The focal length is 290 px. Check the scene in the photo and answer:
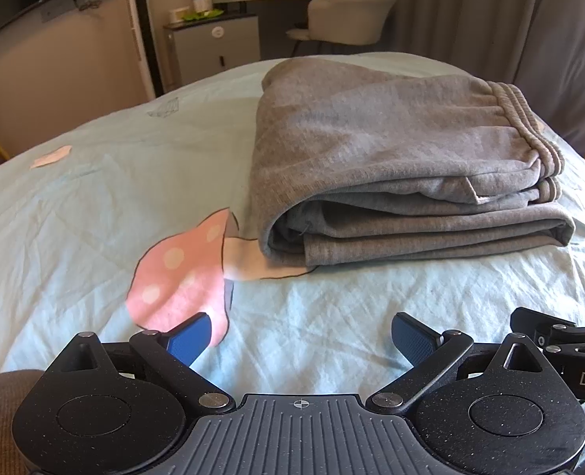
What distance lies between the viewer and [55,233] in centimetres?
23.6

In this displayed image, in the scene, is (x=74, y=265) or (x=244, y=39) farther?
(x=244, y=39)

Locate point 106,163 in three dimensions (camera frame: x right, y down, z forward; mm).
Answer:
(-229, -93, 306)

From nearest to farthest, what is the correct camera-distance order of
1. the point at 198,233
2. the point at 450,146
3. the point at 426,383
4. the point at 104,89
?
the point at 426,383 → the point at 450,146 → the point at 198,233 → the point at 104,89

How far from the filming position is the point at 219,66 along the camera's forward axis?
1139 mm

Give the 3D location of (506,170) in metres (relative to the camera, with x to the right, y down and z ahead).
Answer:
(0.129, -0.042, 0.144)

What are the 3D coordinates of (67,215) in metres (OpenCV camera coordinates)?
(-0.243, -0.026, 0.253)

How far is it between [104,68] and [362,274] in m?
1.74

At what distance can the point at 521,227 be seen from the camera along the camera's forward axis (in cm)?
18.9

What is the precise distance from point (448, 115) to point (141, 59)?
1.41m

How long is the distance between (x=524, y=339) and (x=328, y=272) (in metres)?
0.13

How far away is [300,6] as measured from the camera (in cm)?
109.7

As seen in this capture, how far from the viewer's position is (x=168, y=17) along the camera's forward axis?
42.27 inches

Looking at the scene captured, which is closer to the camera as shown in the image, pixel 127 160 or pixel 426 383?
pixel 426 383

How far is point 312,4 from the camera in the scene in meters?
0.96

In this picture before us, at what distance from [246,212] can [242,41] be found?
3.957 ft

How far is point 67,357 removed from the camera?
0.221ft

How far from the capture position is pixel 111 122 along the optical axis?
382 mm

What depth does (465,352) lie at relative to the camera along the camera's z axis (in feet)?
0.25

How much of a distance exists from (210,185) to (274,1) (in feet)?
4.23

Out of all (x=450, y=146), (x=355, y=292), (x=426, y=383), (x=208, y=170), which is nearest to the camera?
(x=426, y=383)

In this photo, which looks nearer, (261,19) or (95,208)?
(95,208)

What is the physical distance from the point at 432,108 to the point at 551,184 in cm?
11.9
